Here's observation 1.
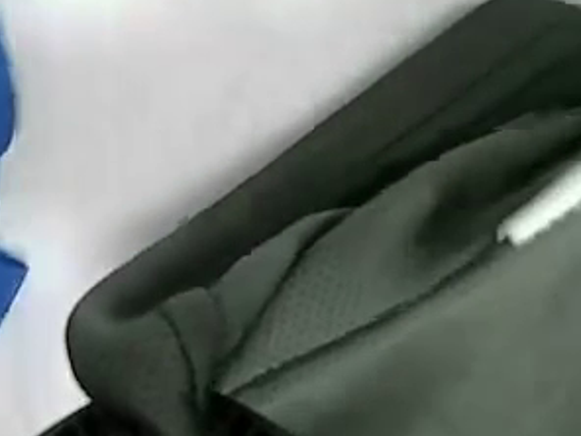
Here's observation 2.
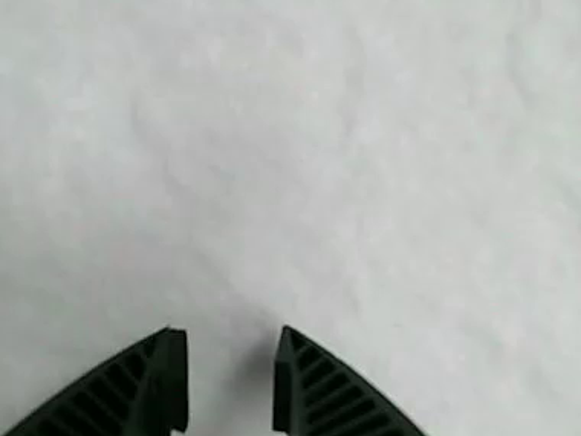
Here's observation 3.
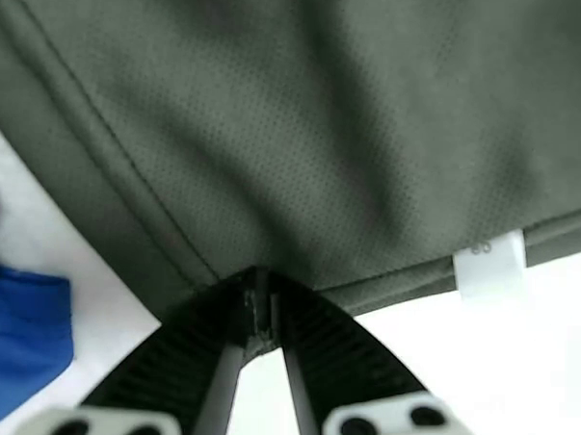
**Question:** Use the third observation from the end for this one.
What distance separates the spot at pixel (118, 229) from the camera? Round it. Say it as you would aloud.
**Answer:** eighteen centimetres

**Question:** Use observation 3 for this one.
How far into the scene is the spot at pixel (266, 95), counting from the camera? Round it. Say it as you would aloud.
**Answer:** eleven centimetres

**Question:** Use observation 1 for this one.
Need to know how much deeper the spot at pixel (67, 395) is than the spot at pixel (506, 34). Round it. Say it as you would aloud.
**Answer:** three centimetres

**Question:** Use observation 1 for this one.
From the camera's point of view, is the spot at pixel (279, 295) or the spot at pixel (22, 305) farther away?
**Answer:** the spot at pixel (22, 305)

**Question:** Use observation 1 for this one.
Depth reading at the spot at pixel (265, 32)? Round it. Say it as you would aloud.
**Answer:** seventeen centimetres

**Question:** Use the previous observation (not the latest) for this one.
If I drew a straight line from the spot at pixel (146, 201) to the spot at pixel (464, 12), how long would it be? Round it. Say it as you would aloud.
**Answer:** seven centimetres

